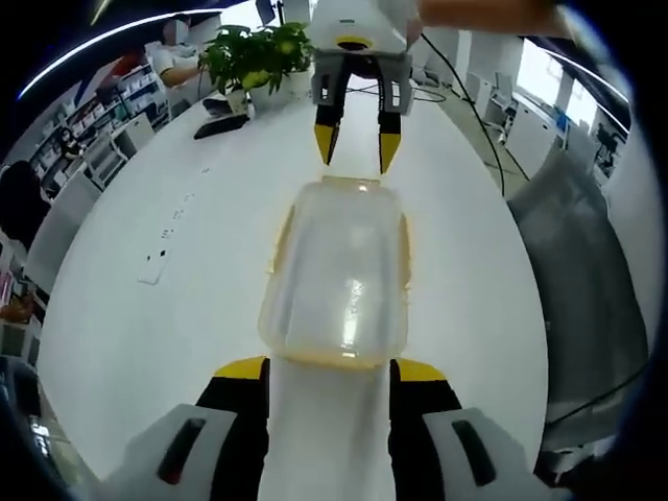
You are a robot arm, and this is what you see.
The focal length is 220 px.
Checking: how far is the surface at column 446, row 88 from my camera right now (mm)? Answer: approximately 3258 millimetres
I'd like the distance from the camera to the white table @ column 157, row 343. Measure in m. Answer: approximately 0.202 metres
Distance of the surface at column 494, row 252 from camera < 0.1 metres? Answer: no
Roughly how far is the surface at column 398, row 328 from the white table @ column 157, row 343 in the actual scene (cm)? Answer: approximately 29.5 centimetres
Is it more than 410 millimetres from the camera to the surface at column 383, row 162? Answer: no
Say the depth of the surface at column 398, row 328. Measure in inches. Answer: approximately 8.3 inches
